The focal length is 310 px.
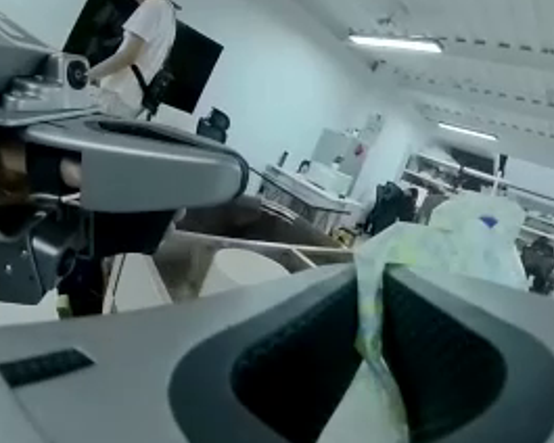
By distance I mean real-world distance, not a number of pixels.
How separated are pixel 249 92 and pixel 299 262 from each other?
10.017 ft

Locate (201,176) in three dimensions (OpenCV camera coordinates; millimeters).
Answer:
(-32, -18, 140)

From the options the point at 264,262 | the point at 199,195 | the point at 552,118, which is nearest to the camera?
the point at 199,195

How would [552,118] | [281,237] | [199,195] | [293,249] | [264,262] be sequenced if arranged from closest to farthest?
1. [199,195]
2. [264,262]
3. [293,249]
4. [281,237]
5. [552,118]

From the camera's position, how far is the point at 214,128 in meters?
2.673

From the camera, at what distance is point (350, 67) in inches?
143.24

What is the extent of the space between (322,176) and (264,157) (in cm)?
69.8

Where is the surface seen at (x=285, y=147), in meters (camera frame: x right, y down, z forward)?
(0.076, -0.841, 3.672)

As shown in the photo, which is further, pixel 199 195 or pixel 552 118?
pixel 552 118

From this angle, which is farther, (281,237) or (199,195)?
(281,237)

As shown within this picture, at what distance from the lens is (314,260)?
487mm

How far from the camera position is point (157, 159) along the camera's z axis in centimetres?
13.3

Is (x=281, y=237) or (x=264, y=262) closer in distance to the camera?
(x=264, y=262)

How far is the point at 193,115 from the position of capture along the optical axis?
293.2cm

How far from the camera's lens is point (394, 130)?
4.162m

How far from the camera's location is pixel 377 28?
2844mm

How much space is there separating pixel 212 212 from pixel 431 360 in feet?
2.101

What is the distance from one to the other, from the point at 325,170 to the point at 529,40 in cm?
244.2

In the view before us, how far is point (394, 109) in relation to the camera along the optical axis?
403.9 centimetres

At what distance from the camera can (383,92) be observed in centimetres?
390.7

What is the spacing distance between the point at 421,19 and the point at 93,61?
9.147 ft

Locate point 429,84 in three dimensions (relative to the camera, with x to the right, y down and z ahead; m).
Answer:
(1.906, -1.677, 3.411)

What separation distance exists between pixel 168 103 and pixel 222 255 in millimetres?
2521
